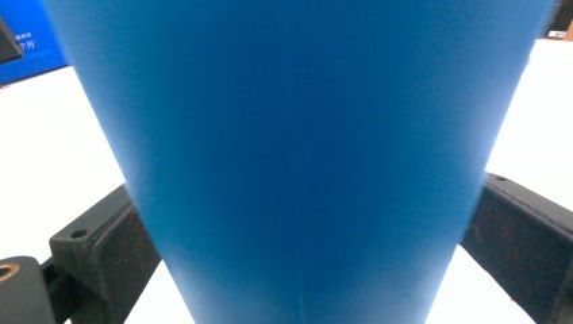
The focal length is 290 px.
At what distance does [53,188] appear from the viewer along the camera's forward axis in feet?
0.538

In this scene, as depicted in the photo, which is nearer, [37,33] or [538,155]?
[538,155]

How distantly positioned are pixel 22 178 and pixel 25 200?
2.5 cm

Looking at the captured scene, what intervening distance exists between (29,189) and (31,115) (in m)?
0.117

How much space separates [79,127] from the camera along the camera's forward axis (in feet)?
0.721

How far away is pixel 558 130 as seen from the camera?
17.7 cm

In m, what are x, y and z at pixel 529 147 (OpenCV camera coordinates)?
(0.138, -0.008, 0.166)

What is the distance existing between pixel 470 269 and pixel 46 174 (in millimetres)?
226

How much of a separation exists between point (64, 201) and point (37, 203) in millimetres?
15

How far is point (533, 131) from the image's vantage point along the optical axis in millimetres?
178

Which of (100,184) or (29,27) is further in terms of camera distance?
(29,27)

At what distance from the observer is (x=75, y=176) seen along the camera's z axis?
0.563ft

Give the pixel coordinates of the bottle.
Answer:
(304, 155)

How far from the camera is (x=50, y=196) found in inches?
6.24

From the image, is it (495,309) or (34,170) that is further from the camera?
(34,170)

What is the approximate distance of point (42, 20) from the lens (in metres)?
0.320

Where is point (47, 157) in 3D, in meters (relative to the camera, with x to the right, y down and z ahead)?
(-0.155, -0.003, 0.190)

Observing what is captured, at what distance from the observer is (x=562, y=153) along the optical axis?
160 mm
